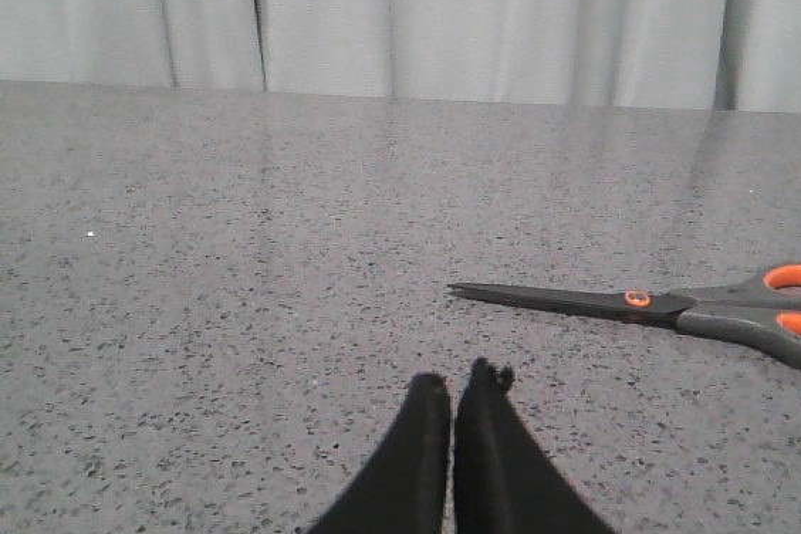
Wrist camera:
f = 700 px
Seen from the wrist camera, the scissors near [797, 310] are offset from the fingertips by 156 millimeters right.
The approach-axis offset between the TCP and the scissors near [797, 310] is 183 millimeters.
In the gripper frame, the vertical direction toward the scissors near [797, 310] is down.
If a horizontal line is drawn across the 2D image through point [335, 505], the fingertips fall above it.
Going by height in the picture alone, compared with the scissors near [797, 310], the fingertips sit lower.
